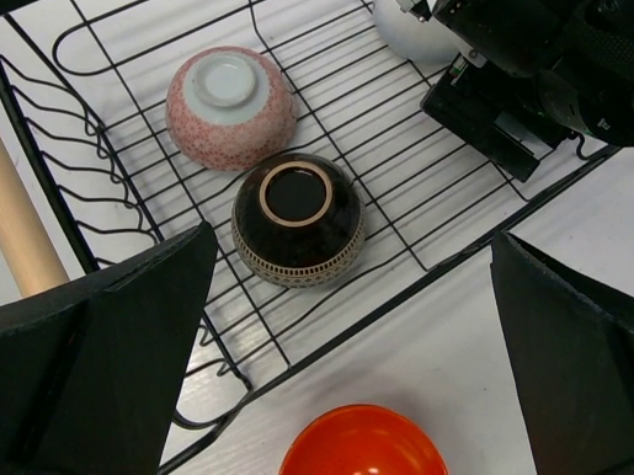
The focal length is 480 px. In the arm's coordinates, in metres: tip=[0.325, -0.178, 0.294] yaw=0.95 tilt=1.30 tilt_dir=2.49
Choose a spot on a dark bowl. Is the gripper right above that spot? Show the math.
Dark bowl: pixel (297, 219)
Spot straight below the gripper: (324, 337)
Gap right in the picture ≈ -0.027 m
Gap up in the picture ≈ 0.072 m
Picture right, in the arm's axes = (cos(yaw), sin(yaw)) = (cos(0.95), sin(0.95)) = (0.582, 0.813)
Picture up, in the arm's axes = (-sin(yaw), cos(yaw)) = (-0.813, 0.582)
Move = gap right × picture right + gap up × picture up = -0.027 × (0.582, 0.813) + 0.072 × (-0.813, 0.582) = (-0.074, 0.020) m
New position = tip + move = (0.325, -0.178) + (-0.074, 0.020) = (0.251, -0.158) m
Length of the move = √((-0.074)² + 0.020²) = 0.077 m
Lined up (within 0.02 m)? 0.077 ≥ 0.02, so no
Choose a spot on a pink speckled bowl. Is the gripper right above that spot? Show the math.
Pink speckled bowl: pixel (229, 102)
Spot straight below the gripper: (324, 337)
Gap right in the picture ≈ -0.089 m
Gap up in the picture ≈ 0.169 m
Picture right, in the arm's axes = (cos(yaw), sin(yaw)) = (cos(0.95), sin(0.95)) = (0.582, 0.813)
Picture up, in the arm's axes = (-sin(yaw), cos(yaw)) = (-0.813, 0.582)
Move = gap right × picture right + gap up × picture up = -0.089 × (0.582, 0.813) + 0.169 × (-0.813, 0.582) = (-0.189, 0.026) m
New position = tip + move = (0.325, -0.178) + (-0.189, 0.026) = (0.136, -0.152) m
Length of the move = √((-0.189)² + 0.026²) = 0.191 m
Lined up (within 0.02 m)? 0.191 ≥ 0.02, so no
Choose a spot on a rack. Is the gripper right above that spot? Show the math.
Rack: pixel (84, 44)
Spot straight below the gripper: (324, 337)
Gap right in the picture ≈ -0.250 m
Gap up in the picture ≈ 0.262 m
Picture right, in the arm's axes = (cos(yaw), sin(yaw)) = (cos(0.95), sin(0.95)) = (0.582, 0.813)
Picture up, in the arm's axes = (-sin(yaw), cos(yaw)) = (-0.813, 0.582)
Move = gap right × picture right + gap up × picture up = -0.250 × (0.582, 0.813) + 0.262 × (-0.813, 0.582) = (-0.359, -0.051) m
New position = tip + move = (0.325, -0.178) + (-0.359, -0.051) = (-0.034, -0.229) m
Length of the move = √((-0.359)² + (-0.051)²) = 0.363 m
Lined up (within 0.02 m)? 0.363 ≥ 0.02, so no
